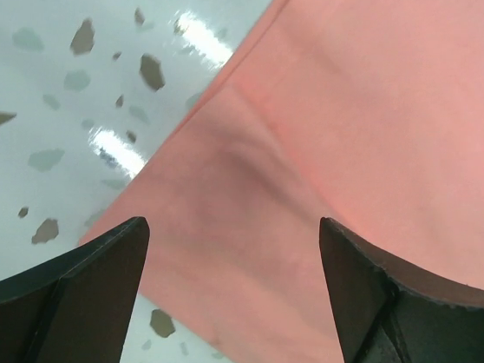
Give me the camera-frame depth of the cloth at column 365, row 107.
Around 8 inches.

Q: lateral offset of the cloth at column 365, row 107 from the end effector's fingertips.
3 inches right.

